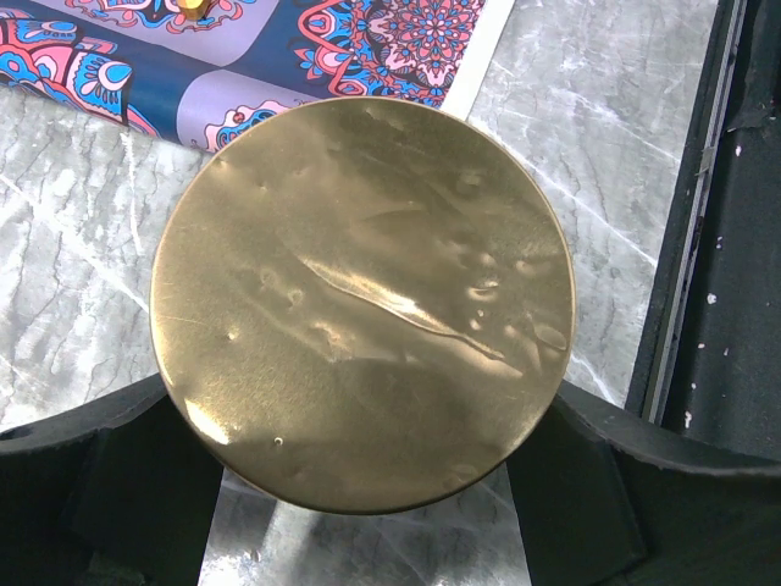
Would a 4 centimetres slot accommodate the round gold tin at x=366, y=293 widthwise? True or false?
Answer:
false
How much distance separates the camera from the round gold tin at x=366, y=293? Tell me briefly.
Answer:
Roughly 8.7 centimetres from the viewpoint.
